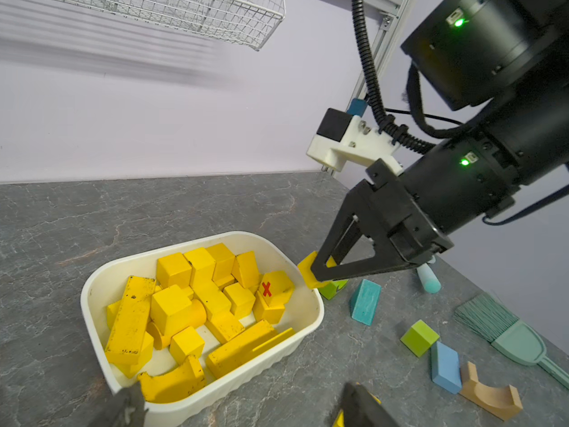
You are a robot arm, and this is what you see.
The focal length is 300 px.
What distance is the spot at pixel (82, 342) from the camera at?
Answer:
Close to 28 cm.
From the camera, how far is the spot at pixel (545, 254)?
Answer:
Around 61 cm.
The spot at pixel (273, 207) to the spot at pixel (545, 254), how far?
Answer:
I get 48 cm.
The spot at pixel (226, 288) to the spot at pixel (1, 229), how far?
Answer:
~31 cm
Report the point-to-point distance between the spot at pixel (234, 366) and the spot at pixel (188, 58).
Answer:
roughly 51 cm
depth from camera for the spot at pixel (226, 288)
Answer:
37 cm, roughly.
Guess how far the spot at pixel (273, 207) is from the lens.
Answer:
It's roughly 65 cm from the lens.
